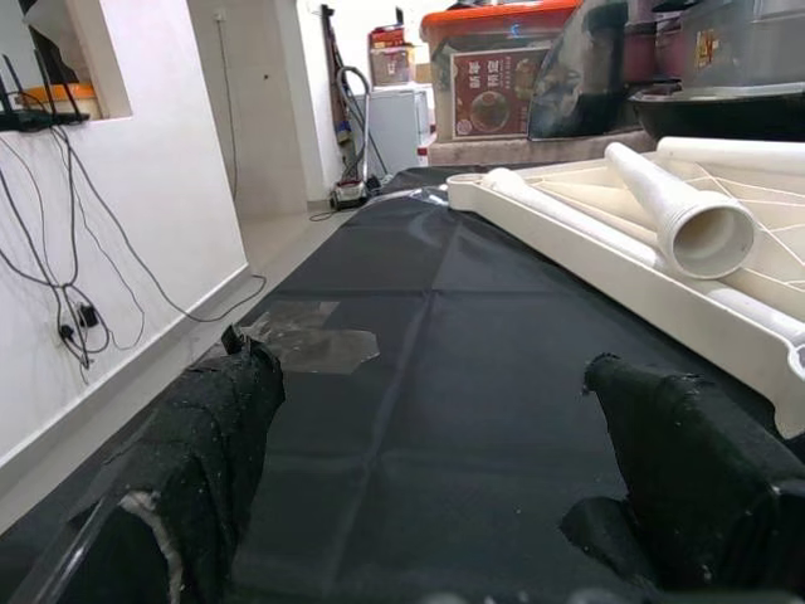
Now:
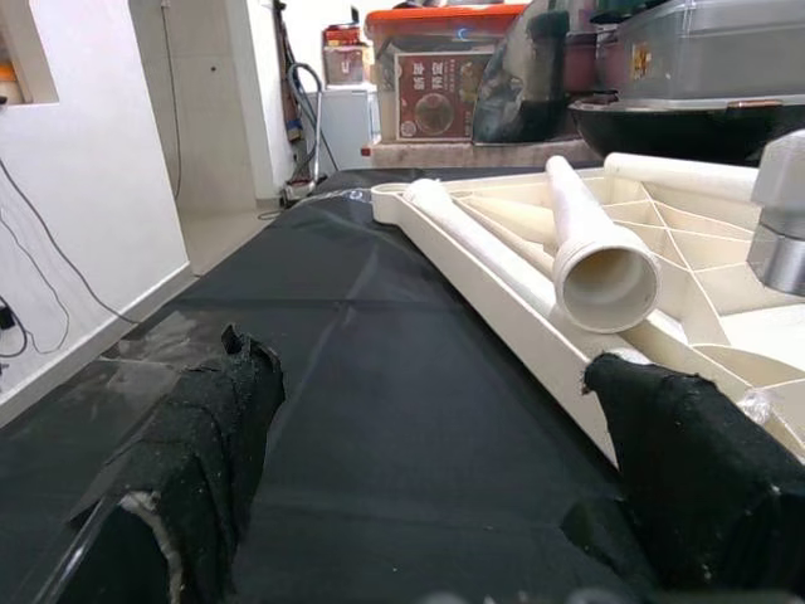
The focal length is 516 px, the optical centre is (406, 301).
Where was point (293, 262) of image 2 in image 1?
[376, 256]
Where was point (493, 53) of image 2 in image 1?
[550, 48]
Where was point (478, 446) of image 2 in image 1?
[582, 416]
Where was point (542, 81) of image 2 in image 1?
[601, 73]
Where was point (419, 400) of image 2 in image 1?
[519, 377]
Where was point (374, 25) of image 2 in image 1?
[429, 27]
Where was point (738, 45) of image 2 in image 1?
out of view
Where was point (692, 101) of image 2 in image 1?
[763, 86]
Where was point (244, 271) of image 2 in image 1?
[332, 265]
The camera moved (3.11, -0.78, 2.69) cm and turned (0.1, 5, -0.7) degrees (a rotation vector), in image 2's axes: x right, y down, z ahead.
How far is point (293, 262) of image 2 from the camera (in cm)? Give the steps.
Same point in image 1: (376, 256)
Lens distortion: small
Without the rotation = (376, 256) rotated by (-0.1, -5, 0.7) degrees = (331, 256)
Shift in x = 331 - 293 = 38 px
Pixels from centre = 331 - 406 = -75 px
Depth = (focal length · move right - pixels from centre · move ahead) / shift = (516 · 3.11 - (-75) · 2.69) / 38 = (1604.76 - (-201.75)) / 38 = 1806.51 / 38 = 47.5 cm
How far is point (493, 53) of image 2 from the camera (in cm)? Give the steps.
Same point in image 1: (550, 48)
Lens distortion: small
Without the rotation = (550, 48) rotated by (-0.1, -5, 0.7) degrees = (505, 56)
Shift in x = 505 - 493 = 12 px
Pixels from centre = 505 - 406 = 99 px
Depth = (focal length · move right - pixels from centre · move ahead) / shift = (516 · 3.11 - 99 · 2.69) / 12 = (1604.76 - 266.31) / 12 = 1338.45 / 12 = 111.5 cm
